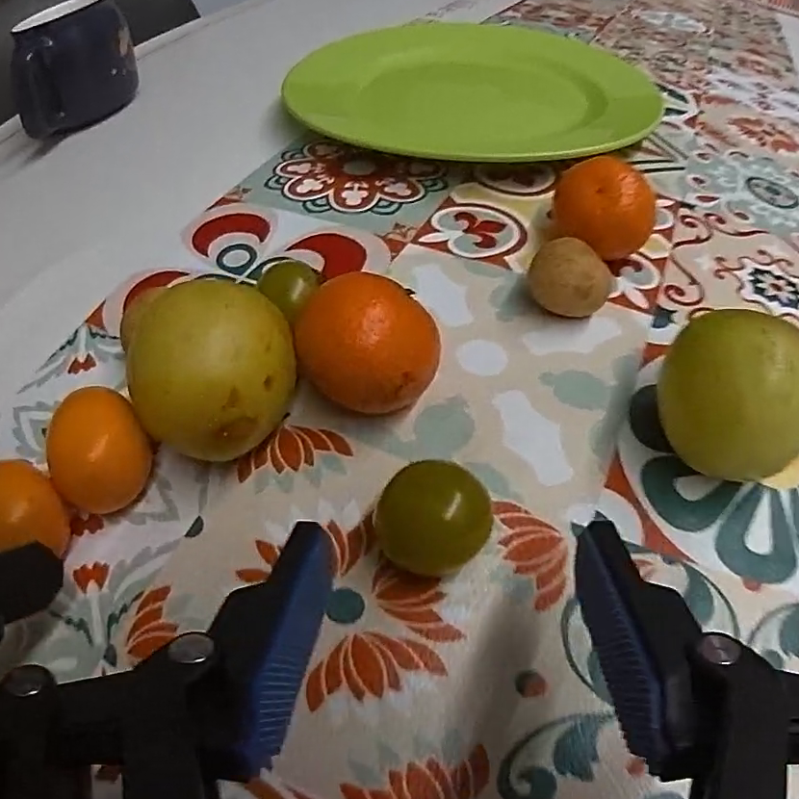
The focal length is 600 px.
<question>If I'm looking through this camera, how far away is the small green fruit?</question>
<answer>That's 0.131 m.</answer>
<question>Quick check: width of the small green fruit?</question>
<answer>Maybe 0.029 m.</answer>
